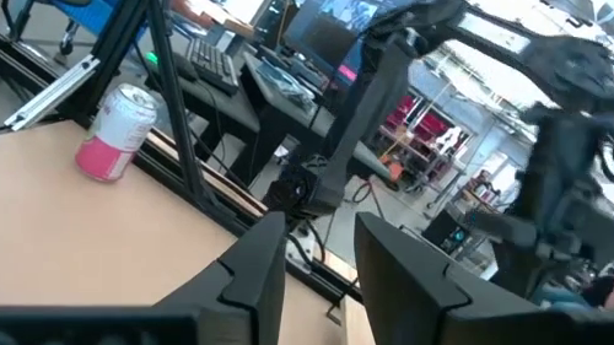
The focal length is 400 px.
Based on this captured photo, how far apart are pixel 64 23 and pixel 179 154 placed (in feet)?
10.225

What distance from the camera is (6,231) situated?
0.360 meters

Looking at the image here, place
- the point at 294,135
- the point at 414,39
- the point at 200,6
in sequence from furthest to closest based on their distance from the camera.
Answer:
the point at 200,6
the point at 294,135
the point at 414,39

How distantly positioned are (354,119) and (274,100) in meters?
0.516

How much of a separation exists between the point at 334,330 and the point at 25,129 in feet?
1.661

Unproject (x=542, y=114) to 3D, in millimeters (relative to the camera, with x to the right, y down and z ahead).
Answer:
(243, -60, 425)

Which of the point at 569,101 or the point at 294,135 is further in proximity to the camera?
the point at 294,135

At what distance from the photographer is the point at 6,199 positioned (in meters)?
0.391

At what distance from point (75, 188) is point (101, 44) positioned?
0.225 m

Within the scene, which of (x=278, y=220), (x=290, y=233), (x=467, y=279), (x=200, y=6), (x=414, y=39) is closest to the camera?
(x=467, y=279)

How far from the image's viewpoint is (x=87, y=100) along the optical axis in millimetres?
589

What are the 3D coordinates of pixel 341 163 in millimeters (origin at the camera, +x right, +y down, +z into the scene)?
(50, -13, 591)

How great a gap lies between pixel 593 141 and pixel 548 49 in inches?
4.26

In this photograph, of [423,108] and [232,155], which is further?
[423,108]

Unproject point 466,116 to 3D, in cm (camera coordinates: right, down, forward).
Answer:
(174.5, -62.5, 449.0)

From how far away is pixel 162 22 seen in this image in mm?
543

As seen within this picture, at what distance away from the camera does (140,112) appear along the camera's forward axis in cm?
48.2

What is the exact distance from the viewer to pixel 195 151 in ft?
1.961

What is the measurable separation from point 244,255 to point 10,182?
45.7 cm

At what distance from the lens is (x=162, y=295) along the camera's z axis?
16.77 inches

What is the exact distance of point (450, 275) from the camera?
0.072 m

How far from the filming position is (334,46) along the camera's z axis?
1.203 meters

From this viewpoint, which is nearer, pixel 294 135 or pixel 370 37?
pixel 370 37
